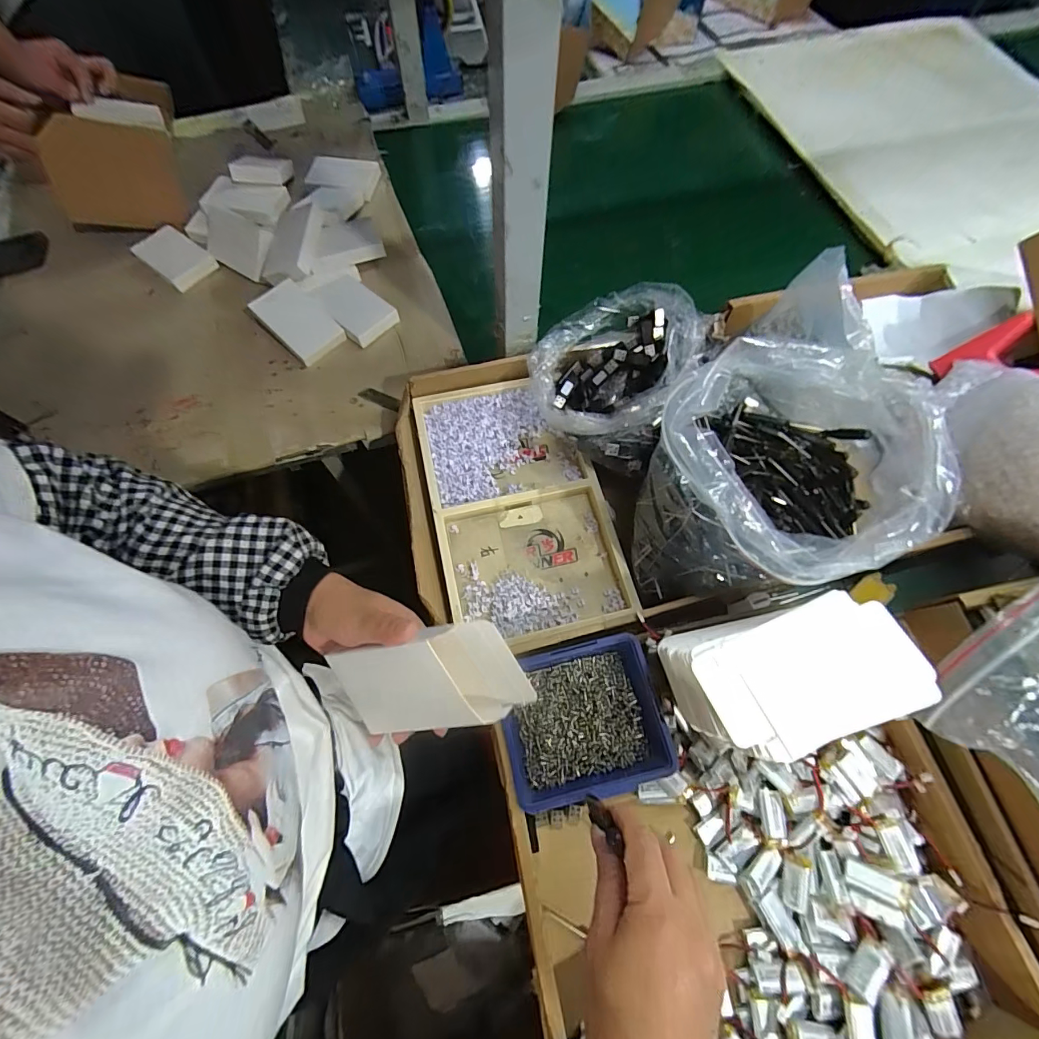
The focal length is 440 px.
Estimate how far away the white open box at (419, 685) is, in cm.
29.3
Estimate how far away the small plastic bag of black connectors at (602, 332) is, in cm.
52.3
